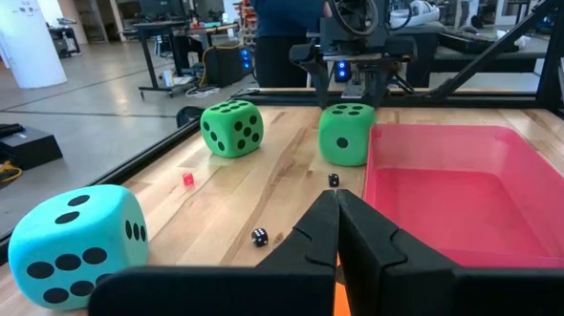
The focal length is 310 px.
Right now, the green die at (230, 121) is 416 millimeters from the gripper tips.
To be in line with the pink bin at (464, 185), the fingertips should slide 195 millimeters right.
The planar move that aligns the end effector with the teal die at (79, 236) is 192 millimeters left and 94 millimeters down.
The along-axis distance from the fingertips to the teal die at (79, 236) works out to 107 millimeters.
